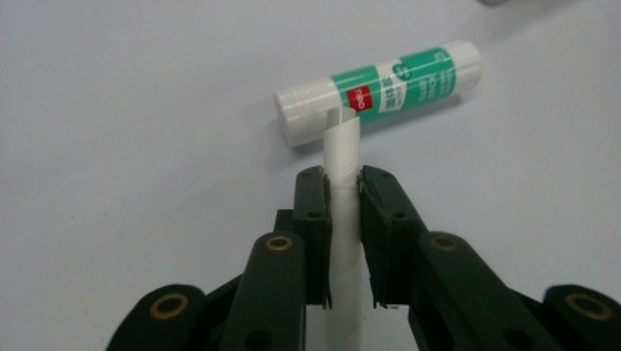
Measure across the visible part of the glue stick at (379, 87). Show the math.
Real span: about 2.6 cm
Opposite edges: (372, 64), (388, 118)
Span in pixels = sqrt((388 - 372)^2 + (118 - 64)^2) = 56 px
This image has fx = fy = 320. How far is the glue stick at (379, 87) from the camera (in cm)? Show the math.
Distance from the camera = focal length * real span / span in pixels = 320 * 2.6 / 56 = 14.9 cm
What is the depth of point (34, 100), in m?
0.158
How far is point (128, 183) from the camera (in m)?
0.144
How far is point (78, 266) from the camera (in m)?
0.130
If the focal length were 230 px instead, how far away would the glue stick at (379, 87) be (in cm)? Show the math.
Distance from the camera = focal length * real span / span in pixels = 230 * 2.6 / 56 = 10.7 cm
